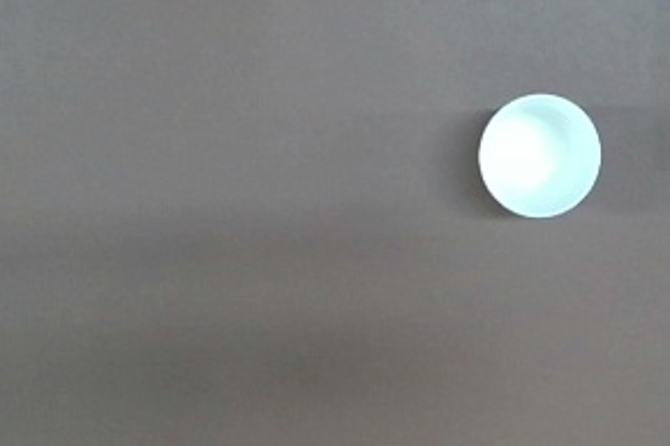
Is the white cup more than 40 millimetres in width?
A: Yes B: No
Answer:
A
